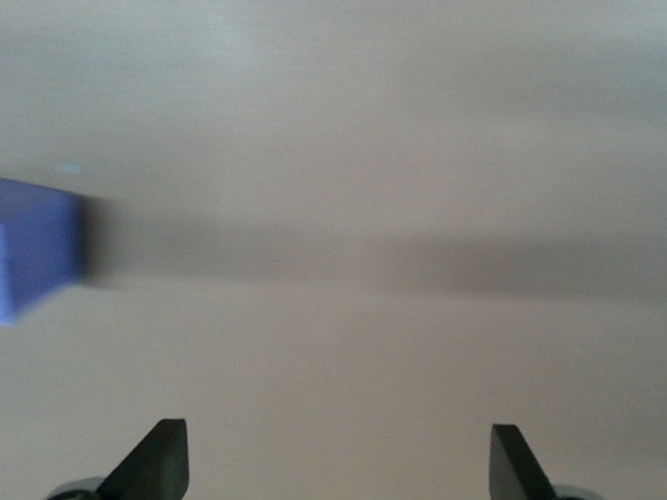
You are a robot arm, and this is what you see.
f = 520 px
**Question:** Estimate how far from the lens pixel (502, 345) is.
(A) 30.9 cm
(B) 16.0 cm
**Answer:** A

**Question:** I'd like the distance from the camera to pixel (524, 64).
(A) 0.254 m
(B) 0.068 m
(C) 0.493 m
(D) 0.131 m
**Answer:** A

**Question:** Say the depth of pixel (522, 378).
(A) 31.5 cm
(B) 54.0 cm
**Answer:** A

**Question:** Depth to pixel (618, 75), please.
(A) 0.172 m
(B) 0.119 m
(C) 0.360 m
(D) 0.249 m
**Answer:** D

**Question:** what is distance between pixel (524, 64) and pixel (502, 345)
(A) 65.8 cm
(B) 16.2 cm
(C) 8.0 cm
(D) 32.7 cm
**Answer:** B

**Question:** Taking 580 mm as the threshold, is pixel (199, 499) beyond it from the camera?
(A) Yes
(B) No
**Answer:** B

